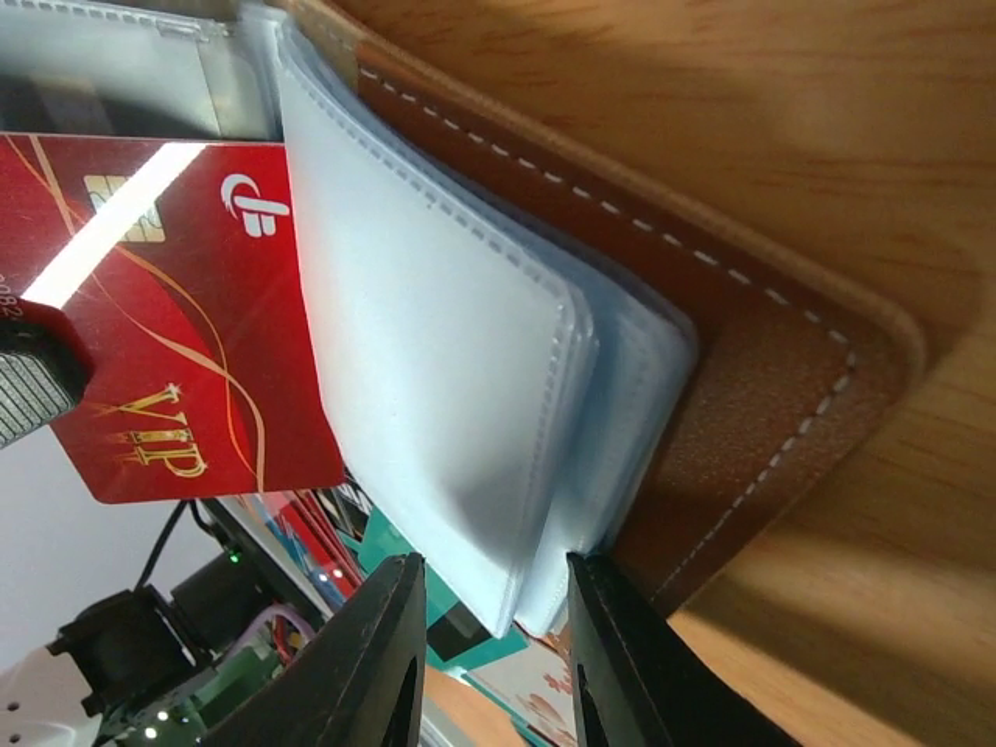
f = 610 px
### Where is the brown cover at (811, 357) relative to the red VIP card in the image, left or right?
Right

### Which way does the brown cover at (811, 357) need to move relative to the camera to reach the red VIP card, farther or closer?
Farther

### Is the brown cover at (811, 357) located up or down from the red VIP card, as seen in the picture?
Down

